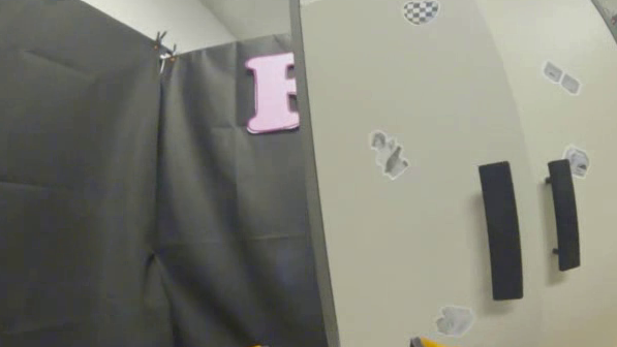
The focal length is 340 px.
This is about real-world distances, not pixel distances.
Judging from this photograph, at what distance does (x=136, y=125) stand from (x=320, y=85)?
2.707 feet

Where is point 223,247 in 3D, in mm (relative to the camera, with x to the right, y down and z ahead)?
(-256, 248, 943)

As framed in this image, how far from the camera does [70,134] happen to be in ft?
2.487

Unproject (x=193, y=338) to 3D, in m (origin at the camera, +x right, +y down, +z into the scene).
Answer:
(-0.374, 0.583, 0.879)

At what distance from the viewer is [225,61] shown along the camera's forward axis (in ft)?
3.863

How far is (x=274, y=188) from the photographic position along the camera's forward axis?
982mm

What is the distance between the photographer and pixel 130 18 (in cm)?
148.7

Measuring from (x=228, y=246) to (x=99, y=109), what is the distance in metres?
0.633

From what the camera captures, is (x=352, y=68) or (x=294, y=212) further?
(x=294, y=212)

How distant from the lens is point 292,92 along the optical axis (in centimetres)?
108.3

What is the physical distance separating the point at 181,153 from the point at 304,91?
73.2 cm

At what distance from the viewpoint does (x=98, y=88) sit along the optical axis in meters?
0.876

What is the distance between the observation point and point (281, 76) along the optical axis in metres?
1.109

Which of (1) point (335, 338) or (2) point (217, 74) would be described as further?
(2) point (217, 74)

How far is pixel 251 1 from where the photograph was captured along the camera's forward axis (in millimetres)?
2575

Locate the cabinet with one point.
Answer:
(483, 196)

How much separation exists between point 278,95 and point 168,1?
63.20 inches
